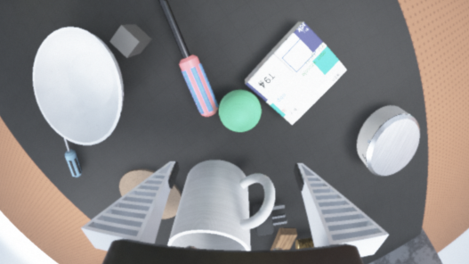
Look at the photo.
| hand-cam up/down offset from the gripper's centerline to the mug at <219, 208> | 2.2 inches down. |
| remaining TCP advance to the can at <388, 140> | 2.1 inches. |
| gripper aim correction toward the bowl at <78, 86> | 7.4 inches left, then 1.7 inches up. |
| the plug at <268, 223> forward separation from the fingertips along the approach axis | 1.9 inches. |
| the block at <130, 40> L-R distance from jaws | 3.7 inches left. |
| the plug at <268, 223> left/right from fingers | 1.7 inches right. |
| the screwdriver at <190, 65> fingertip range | 3.9 inches. |
